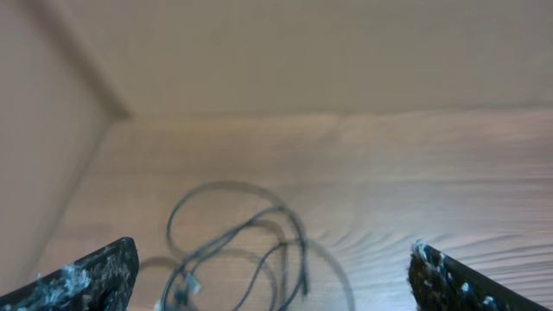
Depth reading at point [206, 28]? [metres]
0.46
Estimate the camera's range to point [195, 254]. [metres]
0.44
What's the depth of point [269, 60] in this frame? [metres]
0.49
farther from camera: point [518, 98] than point [209, 282]? Write 1 for yes and 0 for no.
1
